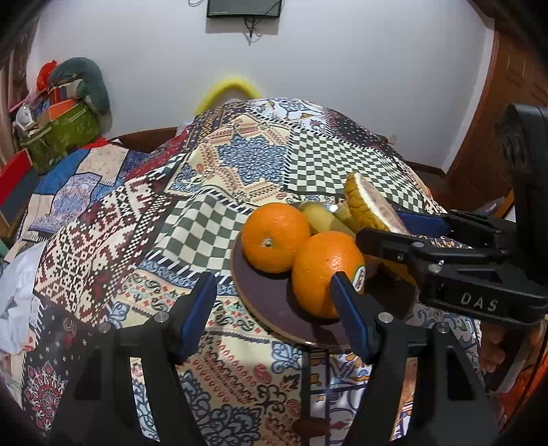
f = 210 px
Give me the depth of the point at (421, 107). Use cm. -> about 121.1 cm
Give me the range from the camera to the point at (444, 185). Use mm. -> about 1600 mm
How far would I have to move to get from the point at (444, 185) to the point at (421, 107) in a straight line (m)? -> about 0.860 m
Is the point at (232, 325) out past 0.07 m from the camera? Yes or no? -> yes
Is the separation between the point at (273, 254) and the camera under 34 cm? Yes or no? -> yes
